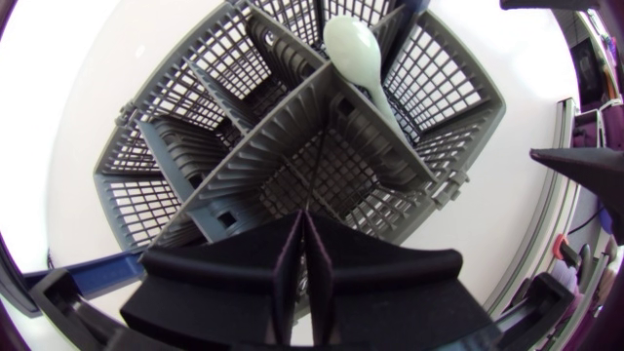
Any idea how far the surface at (x=362, y=191) is from the basket floor located at (x=331, y=180)? Tell me briefly. Approximately 3.0 cm.
I'd like to know the distance between the surface at (x=431, y=107) and the surface at (x=433, y=111). Tell me briefly. 0.4 cm or so.
Please give distance of the surface at (x=149, y=81) from the surface at (x=432, y=9). Tell me briefly. 30.5 cm or so.
what depth is the basket floor located at (x=331, y=180) at
Tell me briefly. 19.8 cm from the camera.
Of the surface at (x=149, y=81) and the surface at (x=432, y=9), is the latter farther from the camera? Answer yes or no. Yes
What distance is there between the surface at (x=483, y=251) and the surface at (x=478, y=196)? Tell me briefly. About 6.9 cm, straight-line.
Say the depth of the surface at (x=362, y=191). Tell me briefly. 19.5 cm, roughly.
Depth to the surface at (x=433, y=111), please. Tell me briefly. That's 19.0 cm.
